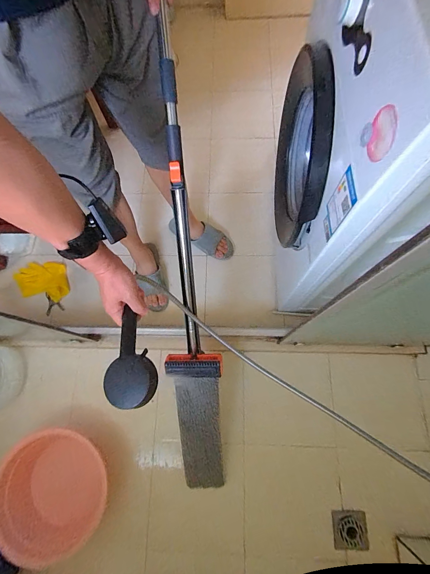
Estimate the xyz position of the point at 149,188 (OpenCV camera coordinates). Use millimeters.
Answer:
(-280, -419, 1190)

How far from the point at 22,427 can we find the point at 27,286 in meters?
0.517

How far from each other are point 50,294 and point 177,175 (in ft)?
2.702

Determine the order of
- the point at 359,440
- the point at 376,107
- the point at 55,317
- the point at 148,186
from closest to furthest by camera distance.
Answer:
the point at 376,107, the point at 359,440, the point at 55,317, the point at 148,186

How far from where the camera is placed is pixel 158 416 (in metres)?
0.955

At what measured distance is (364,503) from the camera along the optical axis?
85.4cm

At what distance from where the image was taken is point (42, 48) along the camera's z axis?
0.453 metres

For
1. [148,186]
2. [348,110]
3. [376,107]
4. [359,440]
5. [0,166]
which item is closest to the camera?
[0,166]

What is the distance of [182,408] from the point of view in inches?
30.76

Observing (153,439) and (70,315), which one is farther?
(70,315)

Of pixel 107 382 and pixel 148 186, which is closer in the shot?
pixel 107 382

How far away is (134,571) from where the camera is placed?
2.754 feet

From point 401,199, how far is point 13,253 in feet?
4.361

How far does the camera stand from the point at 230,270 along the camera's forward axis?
114.6 centimetres

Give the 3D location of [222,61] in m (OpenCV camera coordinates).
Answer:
(0.044, -1.229, 1.522)

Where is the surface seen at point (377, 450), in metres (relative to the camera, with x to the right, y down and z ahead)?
(0.503, 0.506, 0.863)

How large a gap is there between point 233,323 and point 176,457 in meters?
0.481

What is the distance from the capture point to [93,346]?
3.274 feet

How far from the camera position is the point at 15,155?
32.4cm

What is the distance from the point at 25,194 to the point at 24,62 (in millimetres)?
283

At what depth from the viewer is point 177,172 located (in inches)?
23.00

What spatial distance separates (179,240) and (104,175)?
0.960 feet
